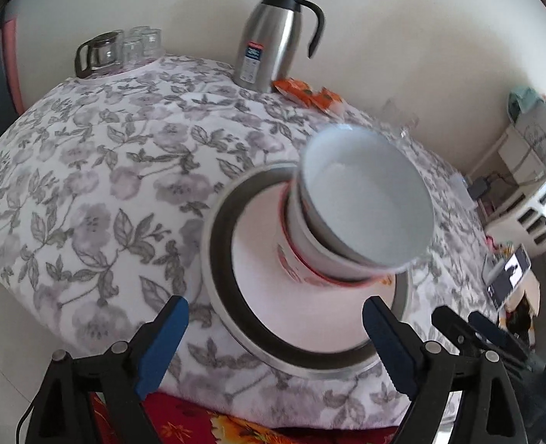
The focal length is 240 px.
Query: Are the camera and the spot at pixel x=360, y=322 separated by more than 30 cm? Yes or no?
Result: no
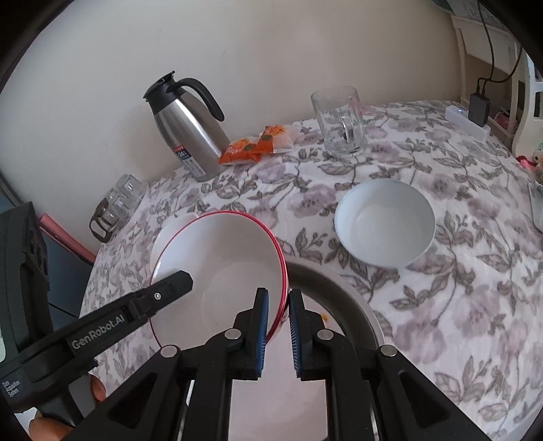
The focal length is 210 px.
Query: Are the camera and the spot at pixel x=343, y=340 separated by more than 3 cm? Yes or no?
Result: yes
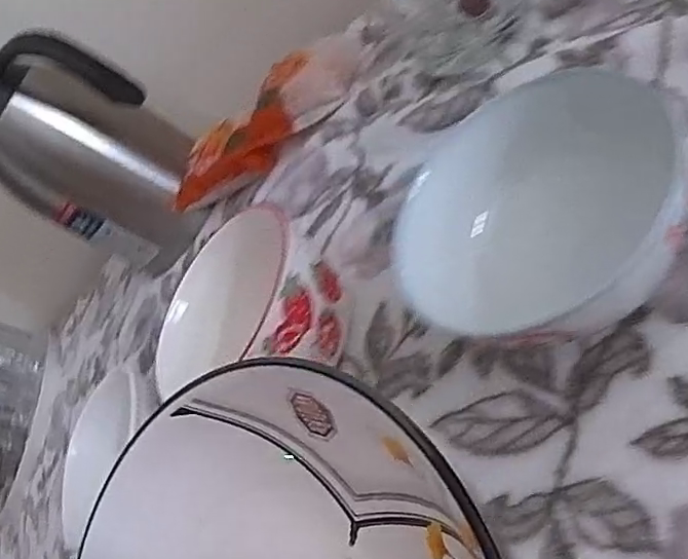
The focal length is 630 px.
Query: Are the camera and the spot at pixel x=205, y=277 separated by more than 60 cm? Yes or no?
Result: no
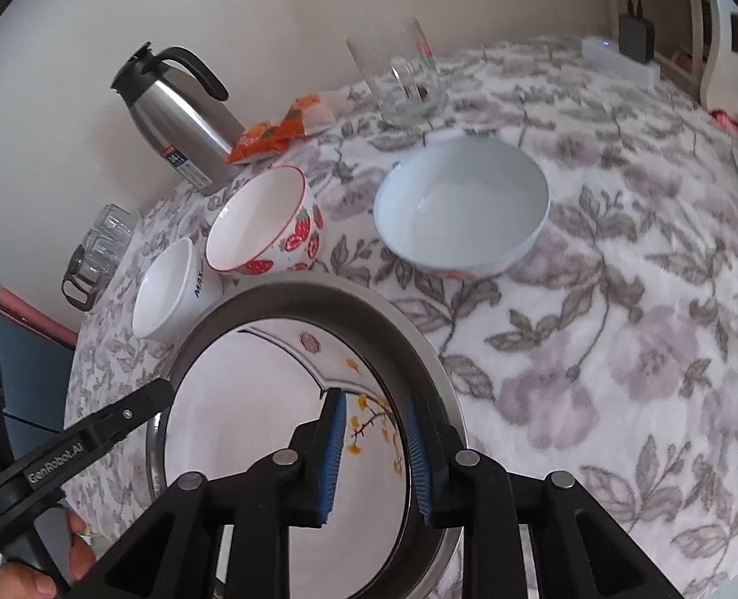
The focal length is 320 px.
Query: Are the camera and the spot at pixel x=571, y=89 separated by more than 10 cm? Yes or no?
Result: yes
